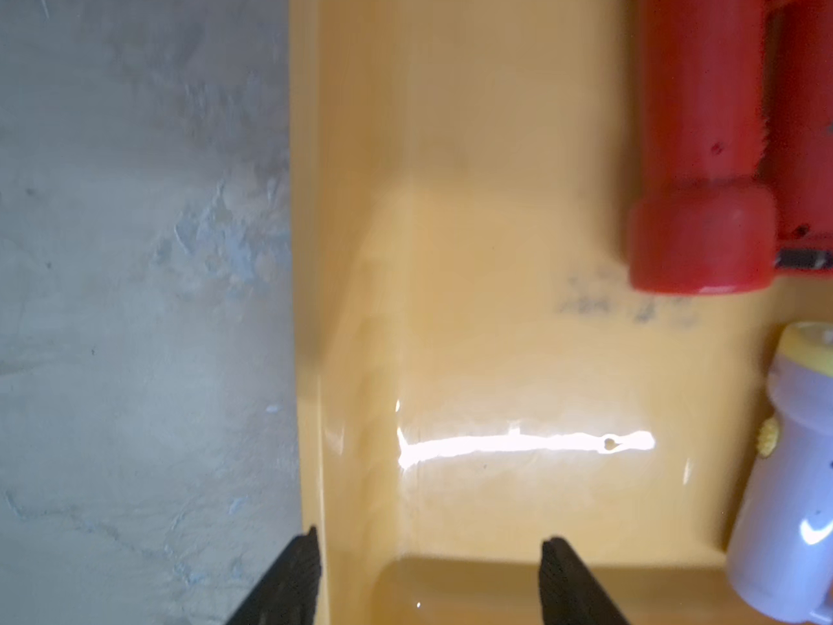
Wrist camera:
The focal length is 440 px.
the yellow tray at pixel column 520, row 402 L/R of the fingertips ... right
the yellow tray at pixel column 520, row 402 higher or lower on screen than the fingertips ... higher
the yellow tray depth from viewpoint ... 7.7 inches
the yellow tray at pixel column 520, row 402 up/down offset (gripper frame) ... down 1.3 inches
